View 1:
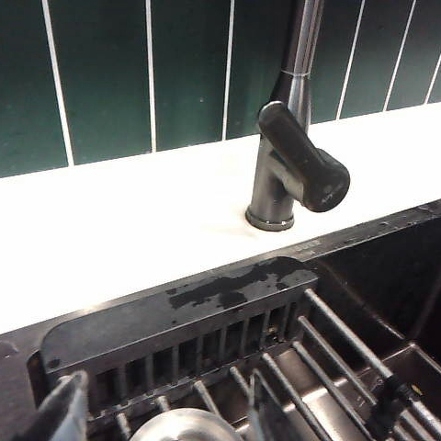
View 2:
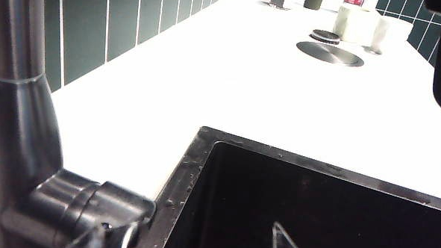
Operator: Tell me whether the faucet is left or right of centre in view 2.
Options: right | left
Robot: left
